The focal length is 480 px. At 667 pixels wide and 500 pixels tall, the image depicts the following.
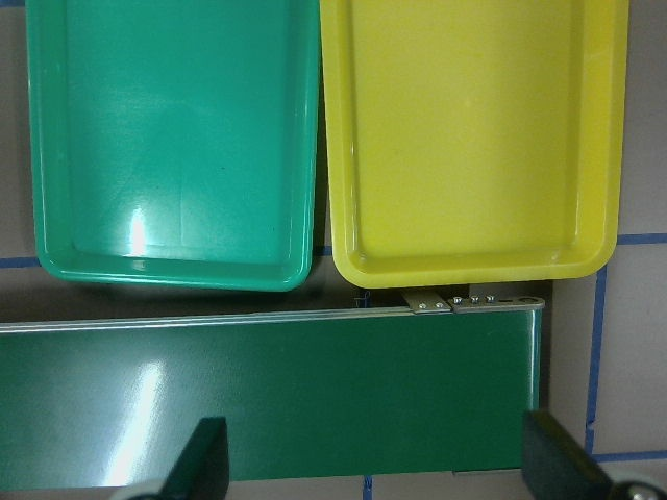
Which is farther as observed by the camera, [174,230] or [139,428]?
[174,230]

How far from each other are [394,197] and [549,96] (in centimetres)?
17.1

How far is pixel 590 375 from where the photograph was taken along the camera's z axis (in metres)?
0.504

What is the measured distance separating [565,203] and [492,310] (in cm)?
14.1

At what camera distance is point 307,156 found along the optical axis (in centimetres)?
43.2

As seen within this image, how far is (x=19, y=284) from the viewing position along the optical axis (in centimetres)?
47.3

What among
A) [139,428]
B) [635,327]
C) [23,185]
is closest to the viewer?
[139,428]

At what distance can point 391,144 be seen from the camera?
0.454m

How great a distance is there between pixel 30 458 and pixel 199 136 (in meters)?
0.327

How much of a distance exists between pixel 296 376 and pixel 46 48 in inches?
14.21

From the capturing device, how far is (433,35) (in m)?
0.438

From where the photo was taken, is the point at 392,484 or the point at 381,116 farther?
the point at 392,484

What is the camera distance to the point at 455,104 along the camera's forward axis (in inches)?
17.69

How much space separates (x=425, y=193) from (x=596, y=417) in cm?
30.4

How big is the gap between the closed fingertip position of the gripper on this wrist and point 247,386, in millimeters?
284

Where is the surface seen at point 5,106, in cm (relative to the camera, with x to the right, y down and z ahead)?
(-30.3, -13.2, 44.2)

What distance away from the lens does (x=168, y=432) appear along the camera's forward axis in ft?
1.408

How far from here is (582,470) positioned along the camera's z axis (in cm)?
11.0

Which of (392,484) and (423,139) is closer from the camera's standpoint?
(423,139)

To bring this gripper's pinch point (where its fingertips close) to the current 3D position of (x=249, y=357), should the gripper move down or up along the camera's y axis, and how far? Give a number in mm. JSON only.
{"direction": "down", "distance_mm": 35}

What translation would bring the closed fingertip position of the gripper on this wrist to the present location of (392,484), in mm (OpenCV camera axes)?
(49, 195, 360)

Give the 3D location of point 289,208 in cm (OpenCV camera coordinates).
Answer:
(-4.4, -3.9, 46.3)

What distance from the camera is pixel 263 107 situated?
44.7 centimetres

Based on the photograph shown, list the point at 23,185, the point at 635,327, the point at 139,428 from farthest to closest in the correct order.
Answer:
the point at 635,327, the point at 23,185, the point at 139,428

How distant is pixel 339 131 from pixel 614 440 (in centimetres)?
43.7

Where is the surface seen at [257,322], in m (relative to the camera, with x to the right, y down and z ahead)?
(-0.066, 0.062, 0.413)

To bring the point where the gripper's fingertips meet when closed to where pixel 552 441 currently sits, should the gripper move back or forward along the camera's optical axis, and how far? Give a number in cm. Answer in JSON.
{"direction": "back", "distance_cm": 3.6}
